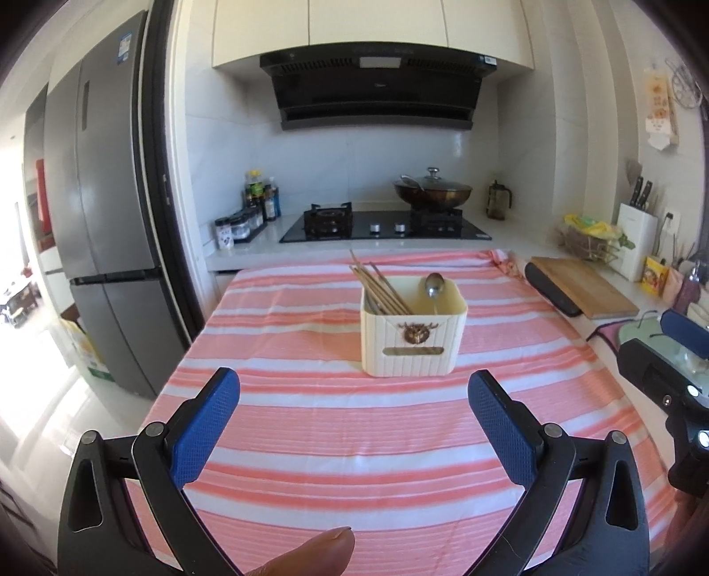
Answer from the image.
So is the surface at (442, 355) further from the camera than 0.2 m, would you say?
yes

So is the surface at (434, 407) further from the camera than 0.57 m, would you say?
no

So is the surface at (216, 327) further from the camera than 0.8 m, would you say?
no

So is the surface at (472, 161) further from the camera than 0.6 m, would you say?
yes

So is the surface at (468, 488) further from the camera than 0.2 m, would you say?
yes

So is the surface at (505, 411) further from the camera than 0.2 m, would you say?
no

